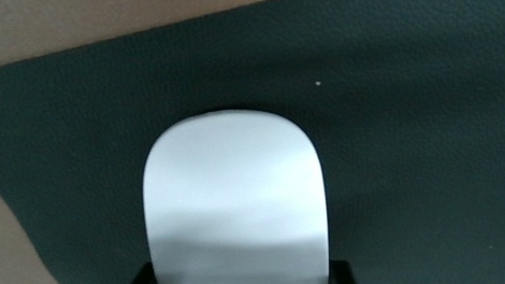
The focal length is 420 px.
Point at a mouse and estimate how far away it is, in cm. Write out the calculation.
Position in the image: (233, 214)
Endpoints: (148, 244), (328, 230)
Apparent span = √((328 - 148)² + (244 - 230)²) = 181 px
True span ≈ 6.1 cm
Distance from the camera = focal length · true span / apparent span = 420 · 6.1 / 181 = 14.2 cm
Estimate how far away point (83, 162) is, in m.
0.145
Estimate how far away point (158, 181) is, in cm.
13.3
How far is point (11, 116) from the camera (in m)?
0.136
